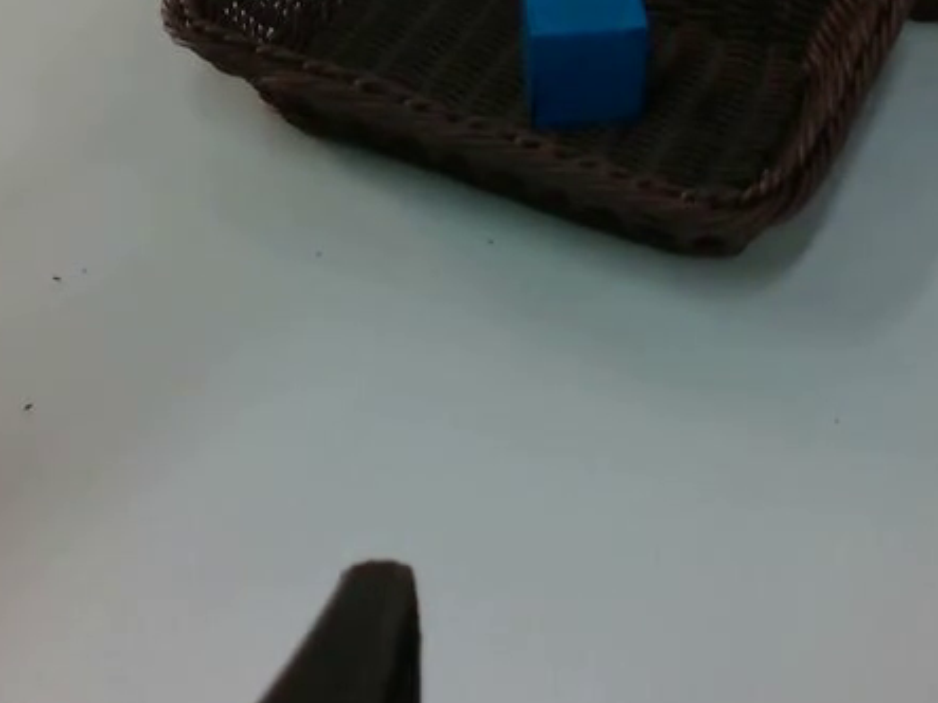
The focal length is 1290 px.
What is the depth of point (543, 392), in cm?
48.9
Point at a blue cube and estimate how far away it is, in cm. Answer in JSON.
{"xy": [587, 28], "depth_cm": 53.2}
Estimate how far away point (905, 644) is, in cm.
41.6
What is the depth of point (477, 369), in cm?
49.7
